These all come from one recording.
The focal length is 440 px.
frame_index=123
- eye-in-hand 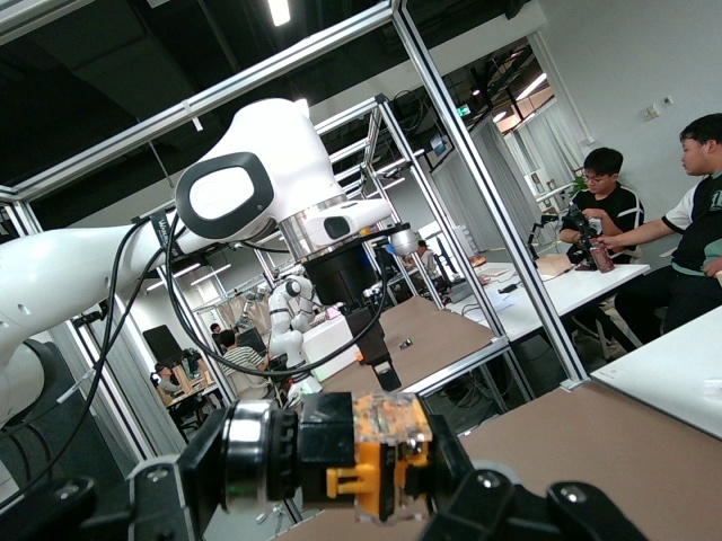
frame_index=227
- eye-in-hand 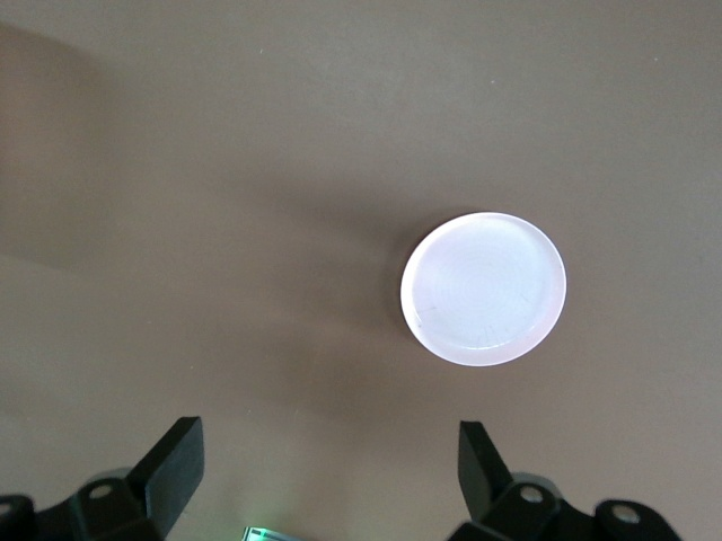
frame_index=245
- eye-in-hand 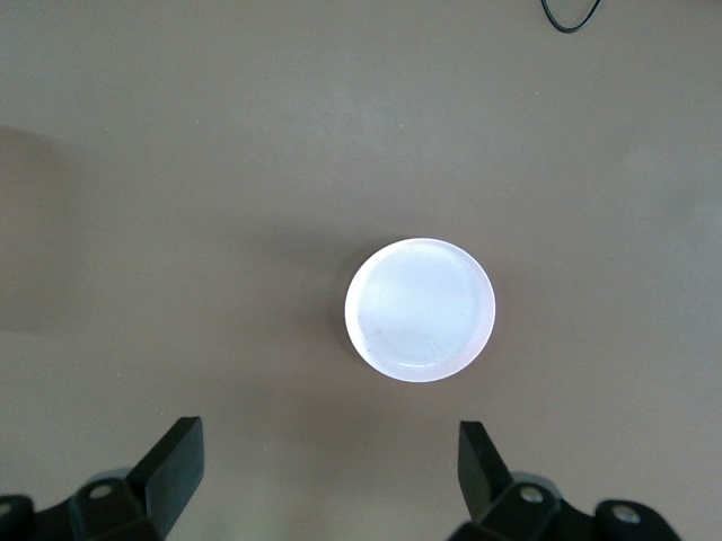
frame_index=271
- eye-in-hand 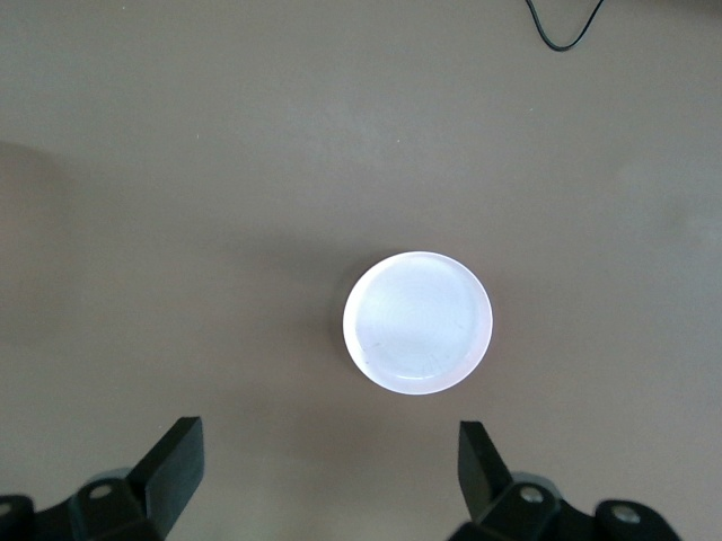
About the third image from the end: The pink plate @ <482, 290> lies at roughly 20.0 in from the camera.
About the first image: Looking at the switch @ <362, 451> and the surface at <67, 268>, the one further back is the surface at <67, 268>.
